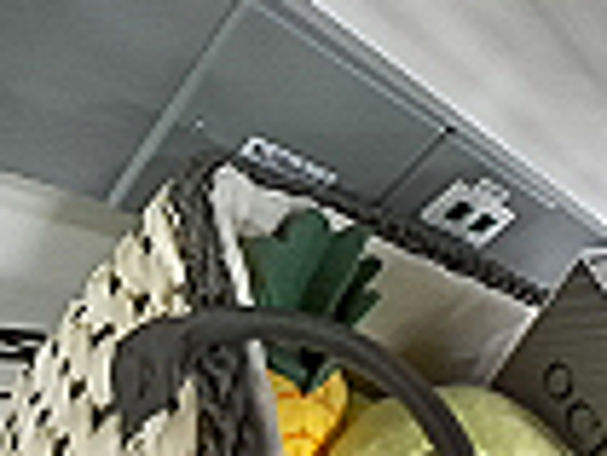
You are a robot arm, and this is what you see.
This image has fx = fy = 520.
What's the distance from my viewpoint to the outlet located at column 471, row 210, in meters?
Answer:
0.314 m
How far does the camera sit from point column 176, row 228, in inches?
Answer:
7.6 in
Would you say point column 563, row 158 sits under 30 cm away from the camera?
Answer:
No
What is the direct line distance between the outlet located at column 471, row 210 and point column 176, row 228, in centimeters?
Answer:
19.2 cm
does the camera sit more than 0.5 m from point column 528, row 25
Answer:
No
